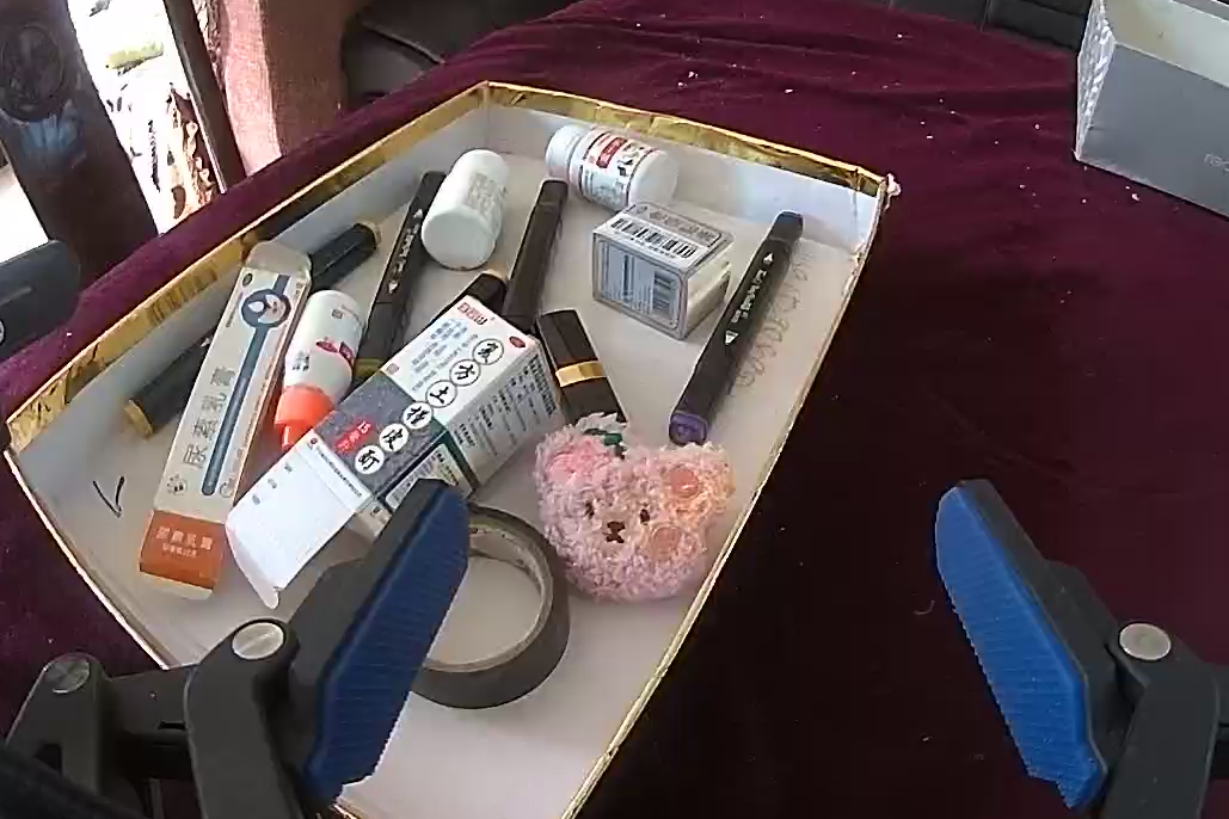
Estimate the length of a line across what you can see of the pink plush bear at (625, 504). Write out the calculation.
Physical size ≈ 4.5 cm
Edges: (599, 597), (642, 445)
Size in the image = √((642 - 599)² + (597 - 445)²) = 158 px
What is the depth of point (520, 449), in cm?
23.4
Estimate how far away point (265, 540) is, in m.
0.167
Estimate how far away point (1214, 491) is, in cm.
24.1
